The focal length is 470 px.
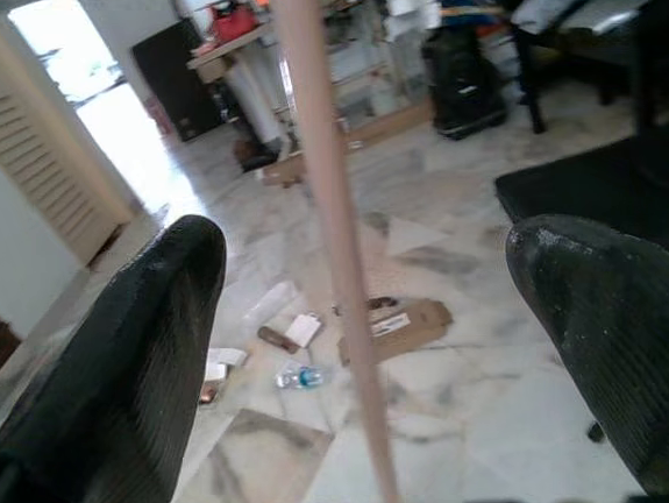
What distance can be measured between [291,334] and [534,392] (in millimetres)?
663

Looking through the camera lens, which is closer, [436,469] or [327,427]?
[436,469]

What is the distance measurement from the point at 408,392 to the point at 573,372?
977 millimetres

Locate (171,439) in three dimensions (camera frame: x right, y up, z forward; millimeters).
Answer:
(-24, -28, 70)

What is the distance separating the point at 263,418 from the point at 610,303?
1156 mm

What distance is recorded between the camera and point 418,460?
2.923 ft

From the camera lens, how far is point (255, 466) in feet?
3.389

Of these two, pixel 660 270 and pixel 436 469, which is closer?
pixel 660 270

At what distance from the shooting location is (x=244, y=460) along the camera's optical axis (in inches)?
41.72

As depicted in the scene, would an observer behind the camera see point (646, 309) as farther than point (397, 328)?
No

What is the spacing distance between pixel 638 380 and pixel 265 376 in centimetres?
124.3

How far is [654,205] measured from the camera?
84.9cm

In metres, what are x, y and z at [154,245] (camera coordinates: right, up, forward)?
(-0.032, 0.001, 0.084)

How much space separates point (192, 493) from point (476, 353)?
70.6 cm

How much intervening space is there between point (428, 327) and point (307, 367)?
0.325m

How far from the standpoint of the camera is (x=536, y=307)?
94 millimetres

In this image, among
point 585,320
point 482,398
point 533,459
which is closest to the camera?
point 585,320

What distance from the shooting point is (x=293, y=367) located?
1.230m

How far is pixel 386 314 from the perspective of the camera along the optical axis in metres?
1.237

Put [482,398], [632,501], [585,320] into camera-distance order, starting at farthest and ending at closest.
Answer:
[482,398] → [585,320] → [632,501]

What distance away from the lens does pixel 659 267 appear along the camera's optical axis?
0.069 metres

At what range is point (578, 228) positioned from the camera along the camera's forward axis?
0.274ft

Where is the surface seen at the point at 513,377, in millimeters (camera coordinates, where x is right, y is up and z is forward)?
(360, -254, 939)
